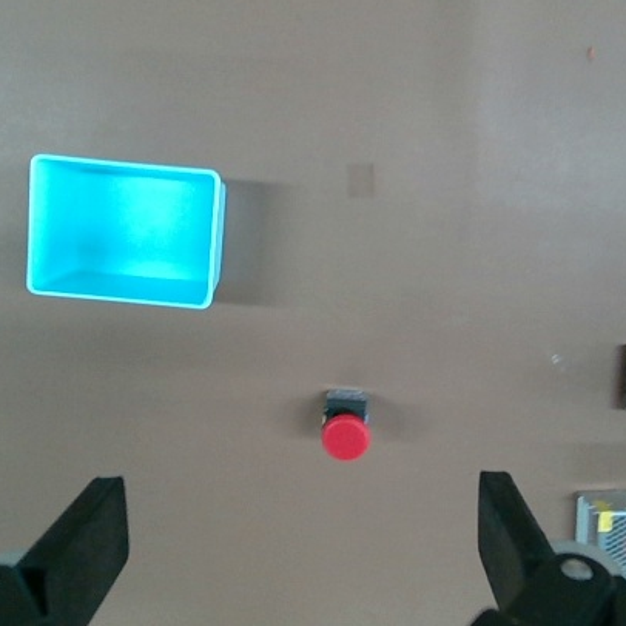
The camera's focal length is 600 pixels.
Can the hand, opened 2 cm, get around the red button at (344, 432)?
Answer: no
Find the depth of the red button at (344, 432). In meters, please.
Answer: 0.491 m
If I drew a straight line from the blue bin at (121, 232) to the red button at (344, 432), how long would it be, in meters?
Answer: 0.264 m
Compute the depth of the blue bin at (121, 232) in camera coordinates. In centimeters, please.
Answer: 53.5 cm
